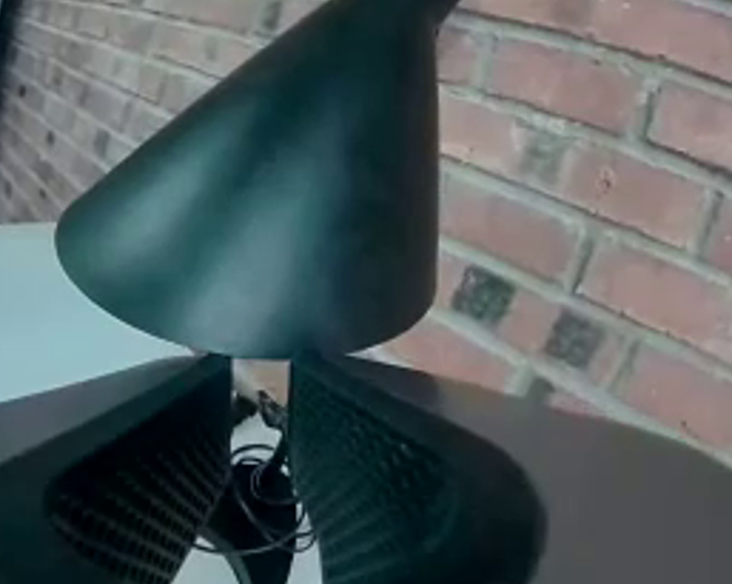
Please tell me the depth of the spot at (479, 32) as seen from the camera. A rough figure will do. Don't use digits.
Two hundred ninety-five millimetres
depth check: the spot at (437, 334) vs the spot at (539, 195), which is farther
The spot at (437, 334)
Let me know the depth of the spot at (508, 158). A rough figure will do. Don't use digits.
Three hundred seventeen millimetres
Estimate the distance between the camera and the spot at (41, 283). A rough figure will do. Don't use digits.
Four hundred sixty-five millimetres
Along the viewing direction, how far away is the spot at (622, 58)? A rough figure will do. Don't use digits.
Two hundred sixty-two millimetres
